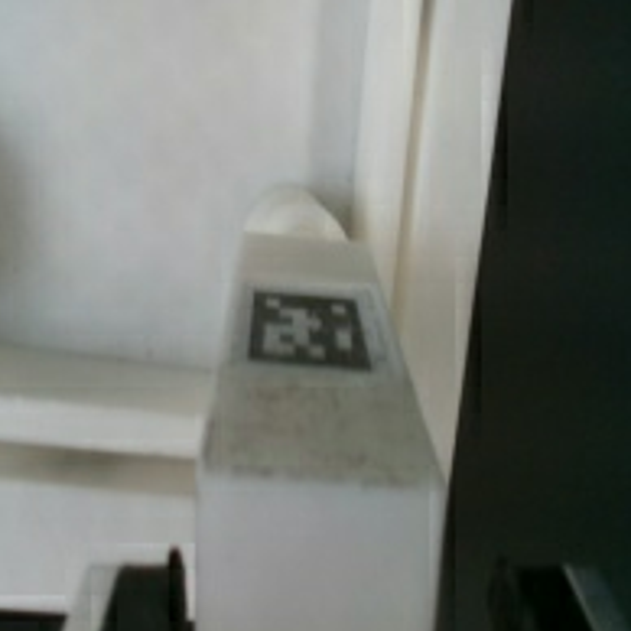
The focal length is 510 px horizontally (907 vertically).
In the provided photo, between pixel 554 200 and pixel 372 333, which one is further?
pixel 554 200

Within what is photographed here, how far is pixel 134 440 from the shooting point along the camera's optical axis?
0.130 m

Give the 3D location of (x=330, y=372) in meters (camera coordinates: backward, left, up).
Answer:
(-0.079, -0.002, -0.005)

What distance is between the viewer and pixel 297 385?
0.075 meters

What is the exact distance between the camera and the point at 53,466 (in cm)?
12.8

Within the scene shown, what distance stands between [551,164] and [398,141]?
0.231 feet

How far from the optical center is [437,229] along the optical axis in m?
0.142

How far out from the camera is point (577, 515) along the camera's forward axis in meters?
0.198

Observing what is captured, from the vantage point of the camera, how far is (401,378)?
0.078 metres

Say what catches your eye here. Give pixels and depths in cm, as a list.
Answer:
- leg (313, 460): 6.3 cm

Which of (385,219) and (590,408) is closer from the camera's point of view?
(385,219)

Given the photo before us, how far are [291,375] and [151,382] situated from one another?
0.264 feet

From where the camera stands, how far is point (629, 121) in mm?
181

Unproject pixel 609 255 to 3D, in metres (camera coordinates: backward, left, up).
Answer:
(-0.186, -0.105, 0.012)

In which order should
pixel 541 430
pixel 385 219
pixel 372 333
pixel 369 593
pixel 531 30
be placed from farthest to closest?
pixel 541 430 → pixel 531 30 → pixel 385 219 → pixel 372 333 → pixel 369 593

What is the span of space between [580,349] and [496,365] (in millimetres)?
33

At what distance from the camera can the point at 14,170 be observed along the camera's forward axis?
0.460ft

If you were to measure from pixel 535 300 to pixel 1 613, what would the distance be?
0.182m
